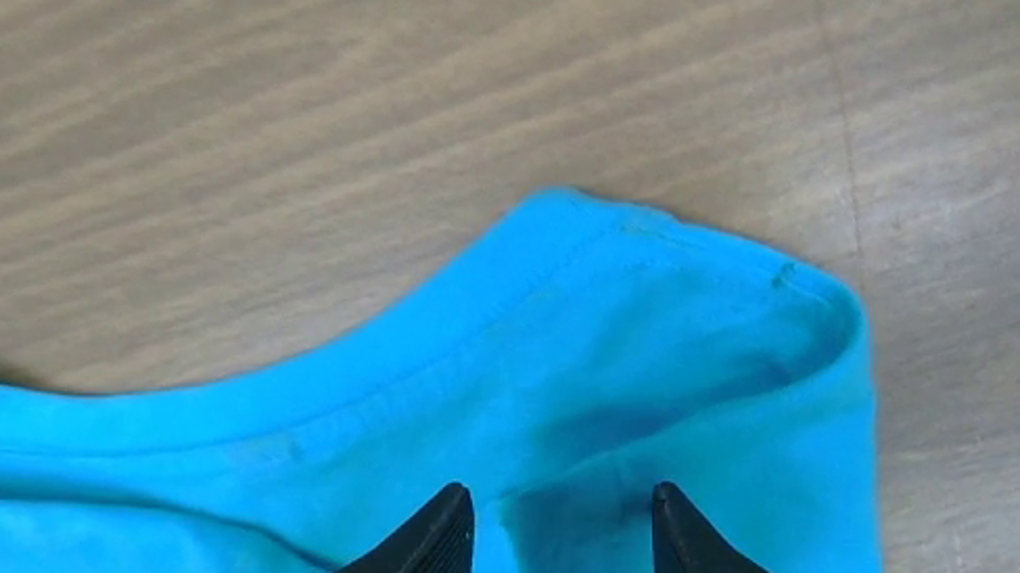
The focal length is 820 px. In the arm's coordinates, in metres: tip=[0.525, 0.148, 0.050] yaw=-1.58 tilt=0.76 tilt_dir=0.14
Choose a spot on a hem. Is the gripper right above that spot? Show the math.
Hem: at (506, 268)
Going straight down, the gripper lands at: (578, 474)
Error right in the image ≈ -0.014 m
Error up in the image ≈ 0.044 m
Image right, in the arm's axes = (cos(yaw), sin(yaw)) = (cos(-1.58), sin(-1.58)) = (-0.009, -1.000)
Image up, in the arm's axes = (-sin(yaw), cos(yaw)) = (1.000, -0.009)
Move = error right × image right + error up × image up = -0.014 × (-0.009, -1.000) + 0.044 × (1.000, -0.009) = (0.044, 0.014) m
Goal = tip + move = (0.525, 0.148) + (0.044, 0.014) = (0.569, 0.162) m
Distance to move = √(0.044² + 0.014²) = 0.046 m
Lined up (within 0.02 m)? 0.046 ≥ 0.02, so no
